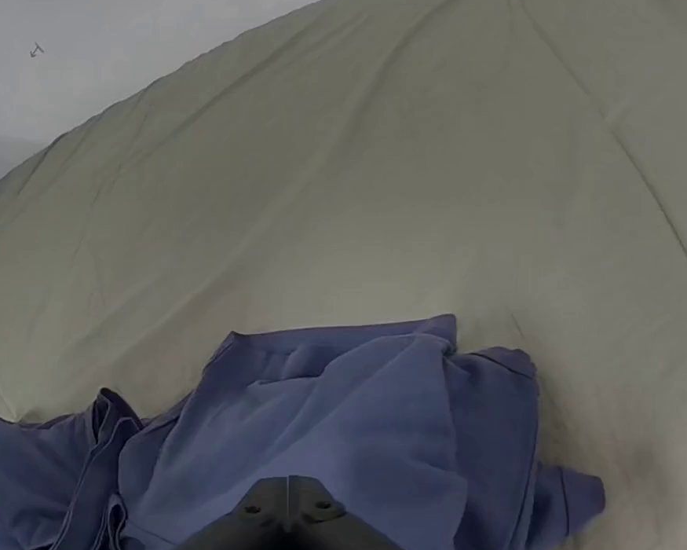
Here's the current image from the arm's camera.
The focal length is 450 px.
Prompt: Let me know the depth of the point at (208, 287).
A) 14.5 inches
B) 54.0 inches
C) 7.5 inches
D) 28.0 inches
Response: A

Prompt: Let me know the depth of the point at (180, 278).
A) 7.1 inches
B) 15.5 inches
C) 34.1 inches
Response: B

Prompt: Let me know the depth of the point at (508, 333).
A) 9.9 inches
B) 88.3 inches
C) 42.5 inches
D) 20.5 inches
Response: A

Prompt: Let me know the depth of the point at (598, 168).
A) 11.8 inches
B) 29.0 inches
C) 18.5 inches
Response: A

Prompt: Let me know the depth of the point at (305, 248).
A) 59.7 inches
B) 36.9 inches
C) 22.8 inches
D) 14.1 inches
Response: D

Prompt: Let me know the depth of the point at (572, 131).
A) 13.1 inches
B) 36.4 inches
C) 7.8 inches
D) 21.8 inches
Response: A

Prompt: What's the camera depth reading for the point at (436, 131)?
A) 15.5 inches
B) 10.3 inches
Response: A

